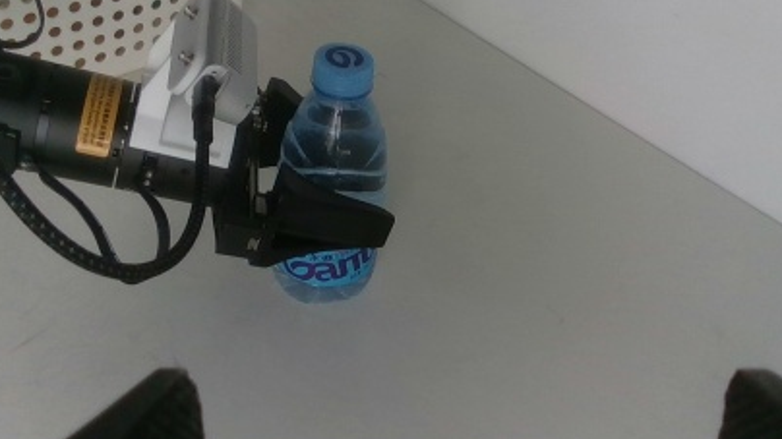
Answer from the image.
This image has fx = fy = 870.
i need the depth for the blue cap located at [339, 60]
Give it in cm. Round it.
45 cm

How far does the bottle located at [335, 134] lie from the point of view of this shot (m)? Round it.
0.45 m

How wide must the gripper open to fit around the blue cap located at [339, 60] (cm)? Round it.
3 cm

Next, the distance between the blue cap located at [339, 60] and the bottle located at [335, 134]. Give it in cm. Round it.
4 cm

